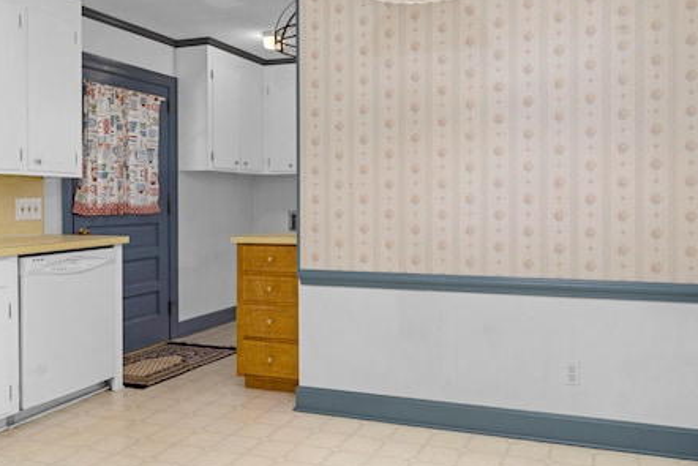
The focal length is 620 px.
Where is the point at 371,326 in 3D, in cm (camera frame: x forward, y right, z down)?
(349, 13, 51)

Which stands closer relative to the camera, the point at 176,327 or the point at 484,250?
the point at 484,250

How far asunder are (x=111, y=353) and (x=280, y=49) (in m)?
2.17

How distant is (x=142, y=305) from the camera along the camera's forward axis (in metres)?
5.24

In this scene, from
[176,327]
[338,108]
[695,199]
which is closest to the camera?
[695,199]

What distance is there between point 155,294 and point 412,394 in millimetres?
2802

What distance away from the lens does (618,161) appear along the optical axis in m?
2.92

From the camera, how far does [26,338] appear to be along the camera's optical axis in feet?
11.5

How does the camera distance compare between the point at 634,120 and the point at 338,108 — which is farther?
the point at 338,108

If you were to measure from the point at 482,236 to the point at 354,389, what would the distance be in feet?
3.70

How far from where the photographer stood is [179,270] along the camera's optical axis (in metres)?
5.64

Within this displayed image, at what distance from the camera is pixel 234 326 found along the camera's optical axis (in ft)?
20.0

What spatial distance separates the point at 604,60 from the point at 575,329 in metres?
1.33

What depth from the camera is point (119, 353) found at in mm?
4151

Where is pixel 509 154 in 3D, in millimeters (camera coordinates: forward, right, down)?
(3130, 821, -404)

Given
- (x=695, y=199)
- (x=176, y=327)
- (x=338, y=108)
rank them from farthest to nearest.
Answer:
(x=176, y=327)
(x=338, y=108)
(x=695, y=199)

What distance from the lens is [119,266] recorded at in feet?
13.6

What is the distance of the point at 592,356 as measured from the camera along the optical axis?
303 centimetres

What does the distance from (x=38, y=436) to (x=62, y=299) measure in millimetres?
752

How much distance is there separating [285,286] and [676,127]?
2.39m

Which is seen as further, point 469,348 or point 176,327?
point 176,327

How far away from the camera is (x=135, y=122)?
5029 millimetres

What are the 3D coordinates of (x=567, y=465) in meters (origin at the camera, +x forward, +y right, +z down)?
(2.85, 1.01, 1.06)
